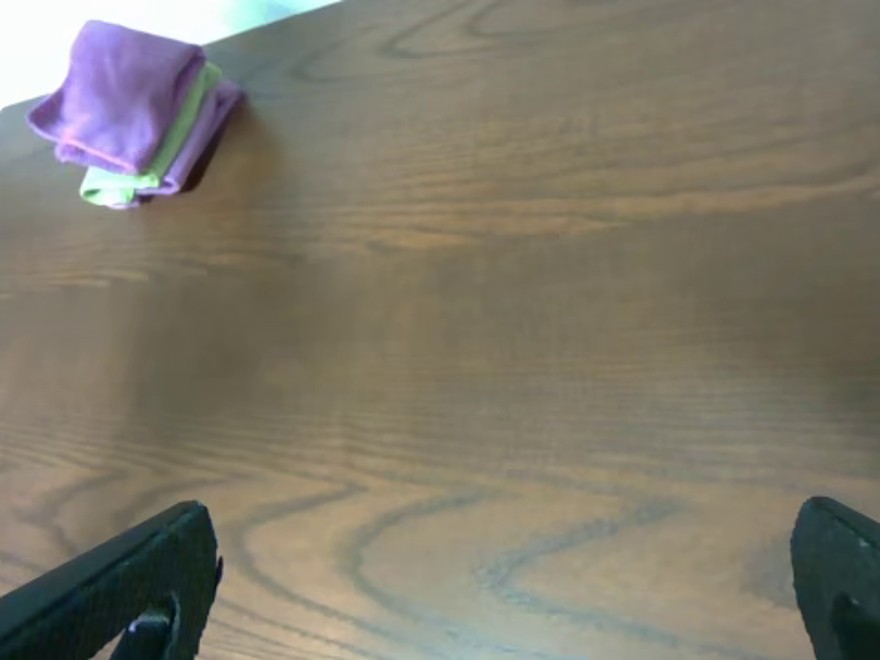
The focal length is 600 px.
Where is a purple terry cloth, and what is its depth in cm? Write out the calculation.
Pixel: (107, 116)
Edge pixels: (75, 162), (147, 34)
Size in pixels = sqrt((147 - 75)^2 + (162 - 34)^2) = 147 px
Actual size ≈ 14.5 cm
Distance = focal length * actual size / size in pixels = 600 * 14.5 / 147 = 59.2 cm
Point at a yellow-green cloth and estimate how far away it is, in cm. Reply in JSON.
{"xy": [110, 189], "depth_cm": 59.1}
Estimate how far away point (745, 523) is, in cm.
29.2
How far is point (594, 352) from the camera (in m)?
0.36
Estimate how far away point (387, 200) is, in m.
0.49
